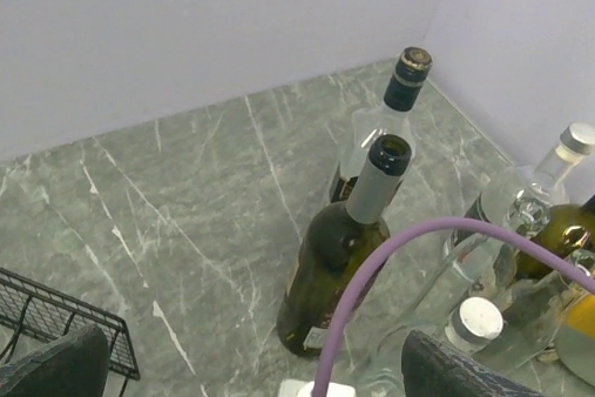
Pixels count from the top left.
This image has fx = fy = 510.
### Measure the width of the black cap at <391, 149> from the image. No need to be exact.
That'd be about 28 mm.

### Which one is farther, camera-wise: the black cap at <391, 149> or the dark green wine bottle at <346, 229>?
The farther one is the dark green wine bottle.

